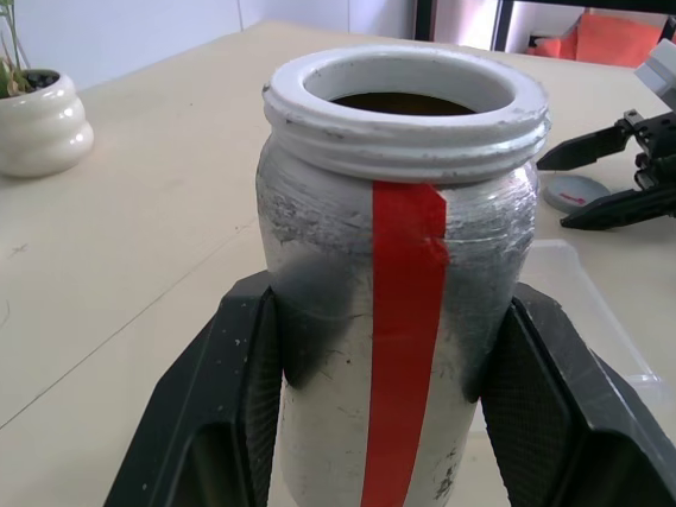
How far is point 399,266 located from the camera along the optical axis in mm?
61

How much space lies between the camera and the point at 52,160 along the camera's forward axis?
467mm

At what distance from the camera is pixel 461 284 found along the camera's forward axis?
0.209 feet

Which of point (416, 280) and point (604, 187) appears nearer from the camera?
point (416, 280)

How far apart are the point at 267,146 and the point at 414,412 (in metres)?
0.049

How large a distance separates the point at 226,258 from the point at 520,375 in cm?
31.5

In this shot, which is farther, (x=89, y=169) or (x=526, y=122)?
(x=89, y=169)

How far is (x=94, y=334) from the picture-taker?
12.09 inches

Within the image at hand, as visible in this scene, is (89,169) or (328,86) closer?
(328,86)

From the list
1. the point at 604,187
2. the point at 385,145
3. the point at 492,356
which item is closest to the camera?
the point at 385,145

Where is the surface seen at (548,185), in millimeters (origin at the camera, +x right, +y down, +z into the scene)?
(184, -59, 405)

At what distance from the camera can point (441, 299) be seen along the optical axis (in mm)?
64

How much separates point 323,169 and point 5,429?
0.285 metres

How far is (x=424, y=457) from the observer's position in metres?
0.085

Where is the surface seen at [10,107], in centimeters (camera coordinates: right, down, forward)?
(-30.1, -13.5, 42.8)

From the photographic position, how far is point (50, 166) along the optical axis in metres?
0.470

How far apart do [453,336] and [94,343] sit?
294mm

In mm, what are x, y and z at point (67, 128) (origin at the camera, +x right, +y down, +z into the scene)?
(-268, -124, 461)

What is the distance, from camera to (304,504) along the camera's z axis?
0.098m

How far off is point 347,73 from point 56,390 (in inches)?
11.06

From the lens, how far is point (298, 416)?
0.284 feet

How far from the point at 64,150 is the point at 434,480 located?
49.9 cm

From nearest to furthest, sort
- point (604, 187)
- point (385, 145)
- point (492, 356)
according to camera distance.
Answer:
point (385, 145)
point (492, 356)
point (604, 187)
